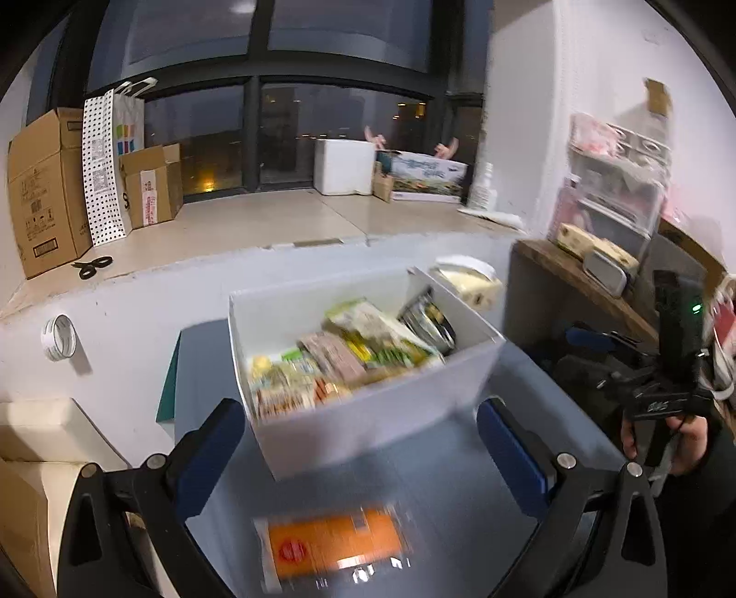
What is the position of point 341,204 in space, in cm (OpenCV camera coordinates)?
(-5.9, -30.8, 72.3)

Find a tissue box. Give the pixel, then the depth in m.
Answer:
(469, 283), 0.505 m

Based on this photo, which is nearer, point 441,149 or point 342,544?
point 342,544

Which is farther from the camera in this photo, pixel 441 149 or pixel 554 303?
pixel 554 303

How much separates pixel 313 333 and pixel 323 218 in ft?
0.998

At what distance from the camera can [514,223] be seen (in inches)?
28.80

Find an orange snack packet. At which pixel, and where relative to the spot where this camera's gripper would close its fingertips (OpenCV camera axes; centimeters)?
[334,543], offset (-2.6, 17.3, 6.9)

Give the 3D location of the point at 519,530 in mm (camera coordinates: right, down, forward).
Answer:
(174, 237, 212)

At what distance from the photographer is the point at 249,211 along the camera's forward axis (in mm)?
637

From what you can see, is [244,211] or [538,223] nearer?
[244,211]

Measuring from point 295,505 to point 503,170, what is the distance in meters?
0.984

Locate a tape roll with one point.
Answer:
[59, 337]

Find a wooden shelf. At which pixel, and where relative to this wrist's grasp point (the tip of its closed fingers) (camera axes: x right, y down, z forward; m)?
[584, 285], offset (0.533, -0.113, 0.390)

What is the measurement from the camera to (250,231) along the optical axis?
0.513 m

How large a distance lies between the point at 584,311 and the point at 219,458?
4.807 feet

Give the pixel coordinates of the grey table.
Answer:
(451, 483)

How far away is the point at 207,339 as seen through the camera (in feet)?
1.424

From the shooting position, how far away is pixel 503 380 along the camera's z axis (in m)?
0.410

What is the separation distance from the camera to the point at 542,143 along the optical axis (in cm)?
57.8

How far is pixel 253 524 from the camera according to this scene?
21.3 cm

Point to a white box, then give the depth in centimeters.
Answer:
(382, 428), 28.0 centimeters

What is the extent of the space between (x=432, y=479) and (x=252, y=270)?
1.377 ft

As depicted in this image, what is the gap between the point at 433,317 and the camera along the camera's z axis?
0.375 m
